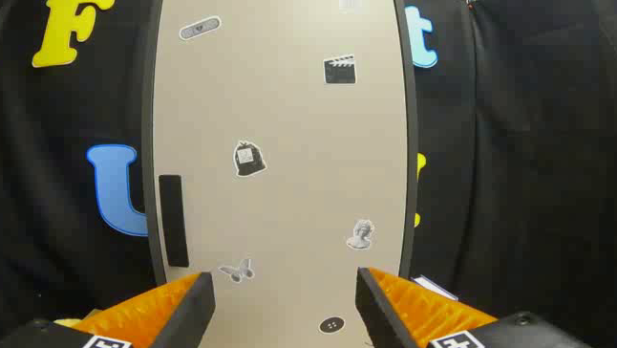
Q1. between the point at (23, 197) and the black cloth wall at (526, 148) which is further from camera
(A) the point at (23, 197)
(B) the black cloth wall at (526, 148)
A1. B

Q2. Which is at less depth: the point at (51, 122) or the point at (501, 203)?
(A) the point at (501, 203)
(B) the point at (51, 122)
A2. B

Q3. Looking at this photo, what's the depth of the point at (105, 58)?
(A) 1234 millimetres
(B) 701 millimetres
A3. B

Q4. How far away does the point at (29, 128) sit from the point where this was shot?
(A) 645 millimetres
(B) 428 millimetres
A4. A

